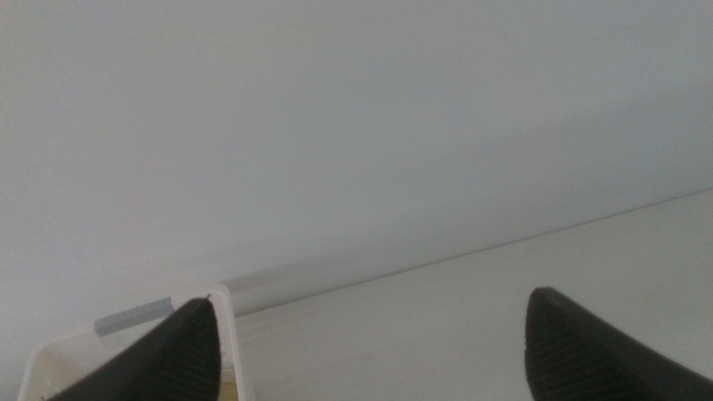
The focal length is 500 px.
| the grey handle strip forward offset from the gripper tips along the gripper's axis | 12 inches |
| the grey handle strip horizontal side vs hand | Left |
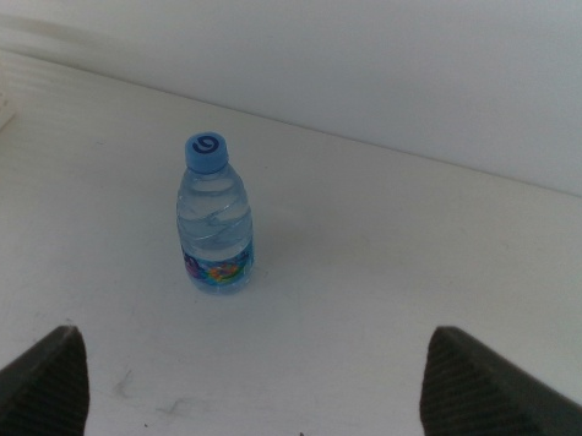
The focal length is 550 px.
| the bottle forward offset from the gripper tips along the gripper's axis | 12 inches |
| the bottle horizontal side vs hand | Left |
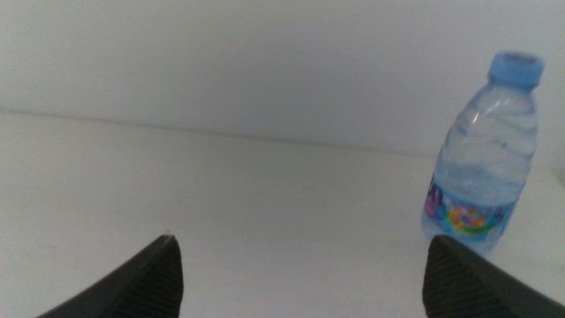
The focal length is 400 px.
| the bottle forward offset from the gripper tips along the gripper's axis | 6 inches |
| the bottle horizontal side vs hand | Right |
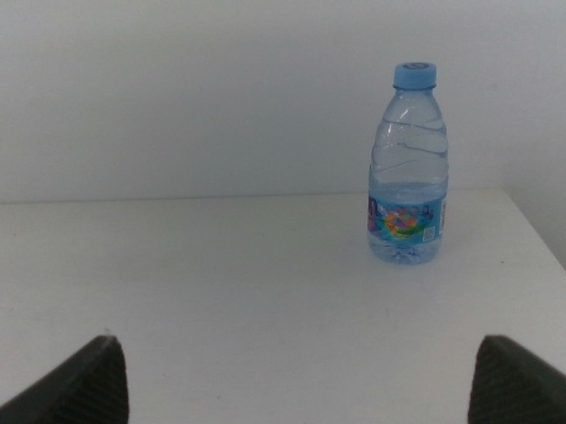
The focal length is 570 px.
| the bottle forward offset from the gripper tips along the gripper's axis | 13 inches |
| the bottle horizontal side vs hand | Right |
